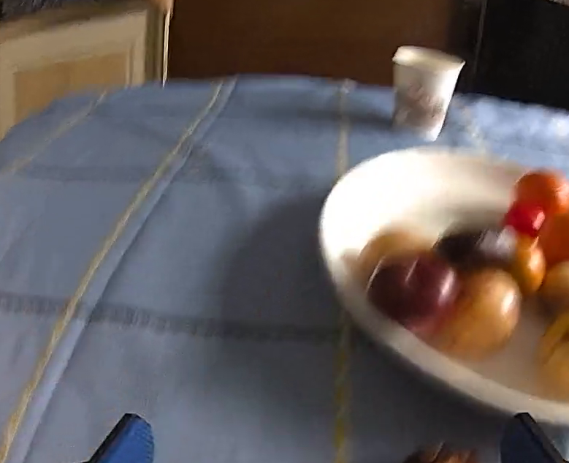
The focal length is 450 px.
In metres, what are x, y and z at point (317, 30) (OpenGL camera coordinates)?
(0.082, 0.576, -1.191)

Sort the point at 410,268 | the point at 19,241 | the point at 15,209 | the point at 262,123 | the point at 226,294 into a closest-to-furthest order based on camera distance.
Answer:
the point at 410,268 < the point at 226,294 < the point at 19,241 < the point at 15,209 < the point at 262,123

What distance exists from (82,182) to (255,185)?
155mm

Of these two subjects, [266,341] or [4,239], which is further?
[4,239]

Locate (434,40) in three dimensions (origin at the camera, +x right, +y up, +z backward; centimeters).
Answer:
(41.7, 56.7, -117.3)

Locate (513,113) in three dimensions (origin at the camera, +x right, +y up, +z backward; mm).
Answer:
(313, 176, -556)

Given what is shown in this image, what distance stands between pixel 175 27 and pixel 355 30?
1.674 ft

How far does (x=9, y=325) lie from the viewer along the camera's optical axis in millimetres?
233

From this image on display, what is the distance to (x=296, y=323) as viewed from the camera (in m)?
0.239

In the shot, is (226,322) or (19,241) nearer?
(226,322)

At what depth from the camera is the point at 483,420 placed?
18.5 centimetres

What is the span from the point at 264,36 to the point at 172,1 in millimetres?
293

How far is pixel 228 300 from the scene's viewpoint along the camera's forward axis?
0.252m

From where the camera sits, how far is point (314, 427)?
0.611 ft

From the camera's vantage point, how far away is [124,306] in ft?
0.811

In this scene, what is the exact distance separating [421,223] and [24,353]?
0.893ft

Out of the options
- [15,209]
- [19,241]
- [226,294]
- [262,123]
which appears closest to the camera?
[226,294]

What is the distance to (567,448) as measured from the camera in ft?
0.551

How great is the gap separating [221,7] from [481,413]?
125.6cm

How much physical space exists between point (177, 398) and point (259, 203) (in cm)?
17.5

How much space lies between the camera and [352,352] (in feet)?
0.730

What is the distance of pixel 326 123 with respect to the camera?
0.487 m
